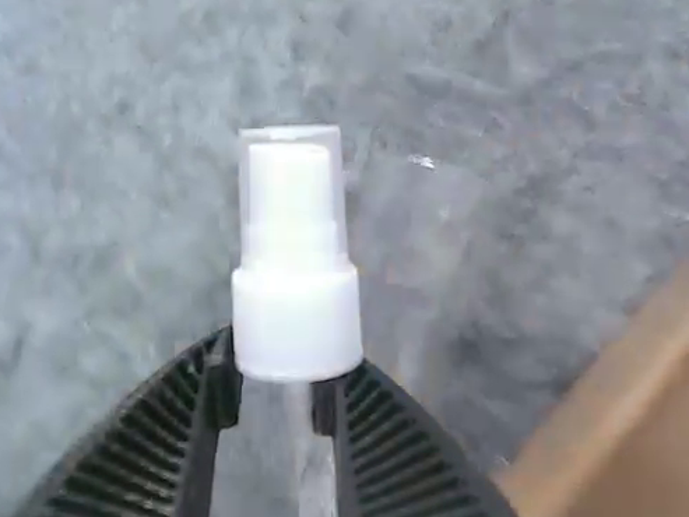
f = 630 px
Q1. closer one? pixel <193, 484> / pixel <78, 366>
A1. pixel <193, 484>

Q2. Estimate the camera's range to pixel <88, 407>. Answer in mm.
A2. 223 mm

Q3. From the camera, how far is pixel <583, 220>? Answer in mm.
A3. 232 mm

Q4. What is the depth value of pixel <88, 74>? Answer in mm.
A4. 255 mm

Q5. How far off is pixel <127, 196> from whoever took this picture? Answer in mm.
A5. 241 mm

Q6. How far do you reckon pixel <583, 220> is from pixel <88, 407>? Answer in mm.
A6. 190 mm

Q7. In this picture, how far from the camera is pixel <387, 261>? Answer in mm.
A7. 231 mm

